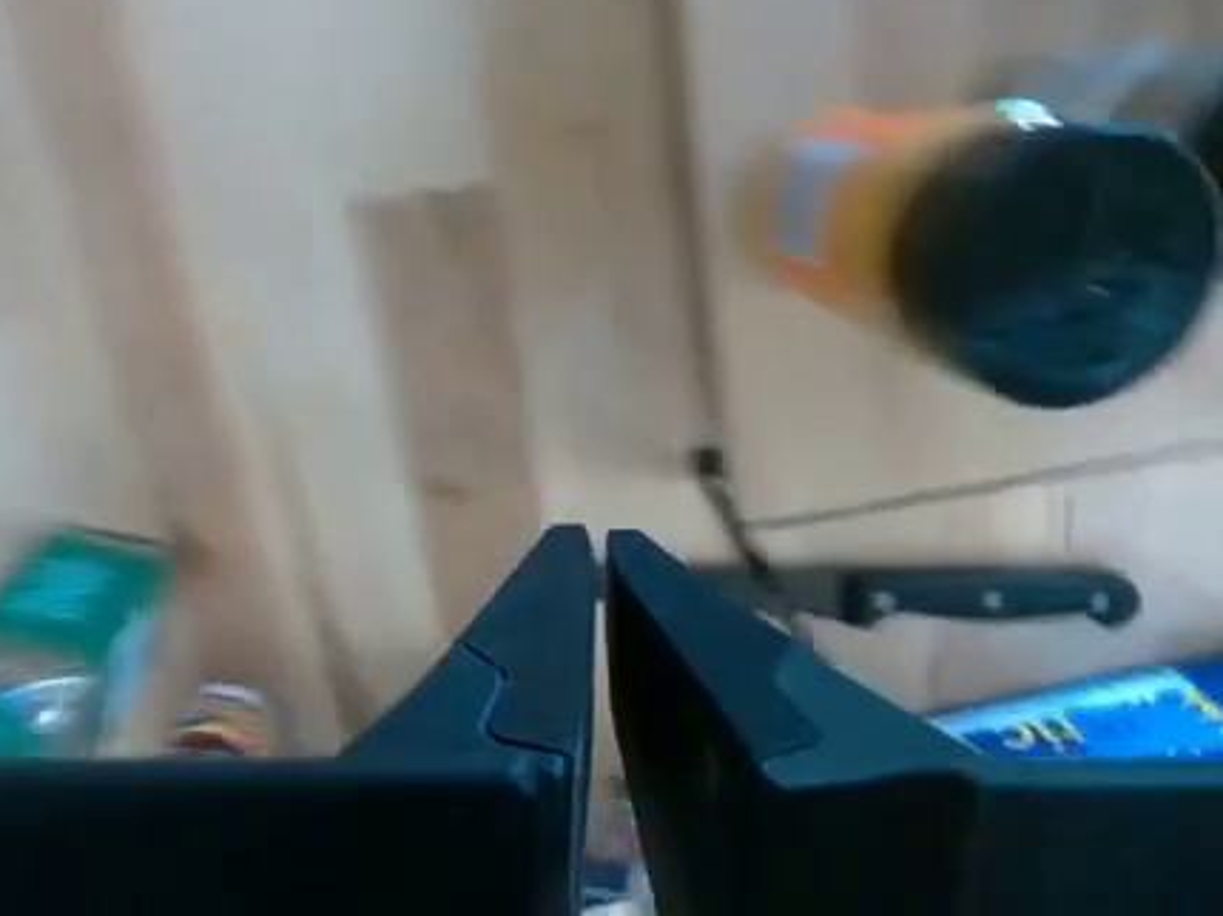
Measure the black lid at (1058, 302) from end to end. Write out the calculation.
Real span ~ 4.3 cm
Endpoints: (1058, 129), (1058, 405)
Apparent span = 405 - 129 = 276 px
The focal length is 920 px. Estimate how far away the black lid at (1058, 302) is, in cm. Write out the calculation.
Depth = focal length * real span / apparent span = 920 * 4.3 / 276 = 14.3 cm
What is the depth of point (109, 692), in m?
0.26
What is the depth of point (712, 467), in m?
0.31
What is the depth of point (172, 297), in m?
0.29
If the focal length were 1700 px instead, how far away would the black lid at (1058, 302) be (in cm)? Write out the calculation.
Depth = focal length * real span / apparent span = 1700 * 4.3 / 276 = 26.5 cm
